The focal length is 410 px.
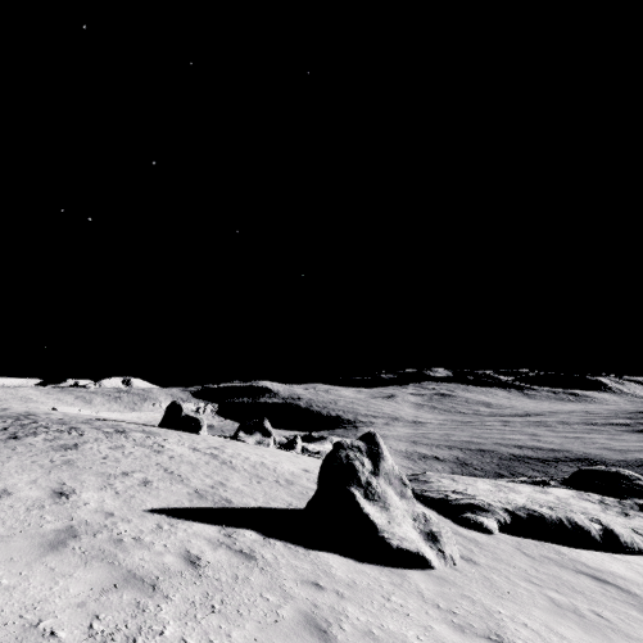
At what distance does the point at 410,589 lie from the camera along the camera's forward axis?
719cm

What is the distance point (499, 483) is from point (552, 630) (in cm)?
1970

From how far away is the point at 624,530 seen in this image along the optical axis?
16120 millimetres

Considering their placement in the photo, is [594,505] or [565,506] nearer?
[565,506]

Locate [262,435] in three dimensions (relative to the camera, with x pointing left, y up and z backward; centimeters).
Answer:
(490, -967, -3267)

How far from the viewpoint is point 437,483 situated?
2255cm

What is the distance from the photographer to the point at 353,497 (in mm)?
9566

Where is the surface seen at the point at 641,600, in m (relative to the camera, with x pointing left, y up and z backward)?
(-7.72, -6.87, -9.92)

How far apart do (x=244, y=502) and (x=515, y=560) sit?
292 inches

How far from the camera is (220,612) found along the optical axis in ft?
16.3

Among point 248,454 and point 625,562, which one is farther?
point 248,454

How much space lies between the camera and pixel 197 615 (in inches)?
189

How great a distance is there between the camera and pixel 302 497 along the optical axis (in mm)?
12498

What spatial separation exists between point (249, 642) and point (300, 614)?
3.65 feet

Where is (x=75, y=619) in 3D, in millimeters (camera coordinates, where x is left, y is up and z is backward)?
(2717, -3316, -4166)

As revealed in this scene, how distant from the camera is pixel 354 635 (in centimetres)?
520

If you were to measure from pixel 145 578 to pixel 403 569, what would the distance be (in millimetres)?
5204

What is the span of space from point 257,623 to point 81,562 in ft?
8.68

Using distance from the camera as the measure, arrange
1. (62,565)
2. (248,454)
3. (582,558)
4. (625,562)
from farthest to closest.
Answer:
(248,454) → (625,562) → (582,558) → (62,565)

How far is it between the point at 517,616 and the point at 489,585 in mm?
1287

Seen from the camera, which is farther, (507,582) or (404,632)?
(507,582)

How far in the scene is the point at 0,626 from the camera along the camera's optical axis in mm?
3772

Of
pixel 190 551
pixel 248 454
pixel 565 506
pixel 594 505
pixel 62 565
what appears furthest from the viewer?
pixel 594 505
